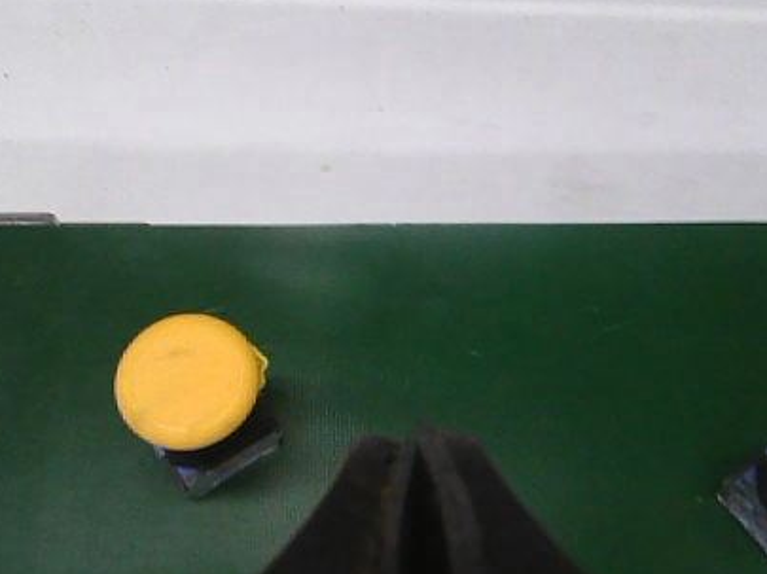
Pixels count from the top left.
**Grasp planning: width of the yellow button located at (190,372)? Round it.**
roughly 4cm

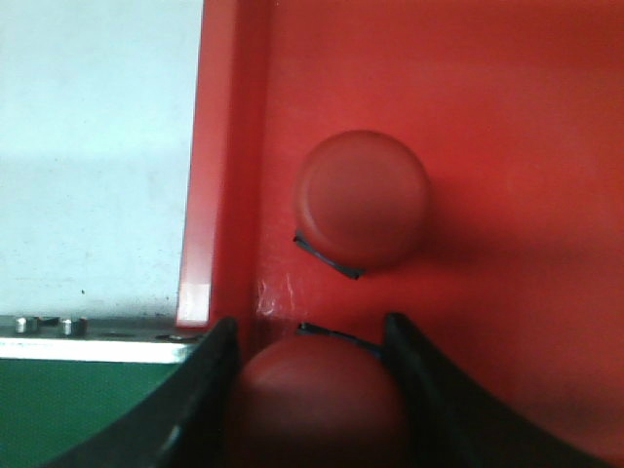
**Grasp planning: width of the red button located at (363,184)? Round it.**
roughly 4cm

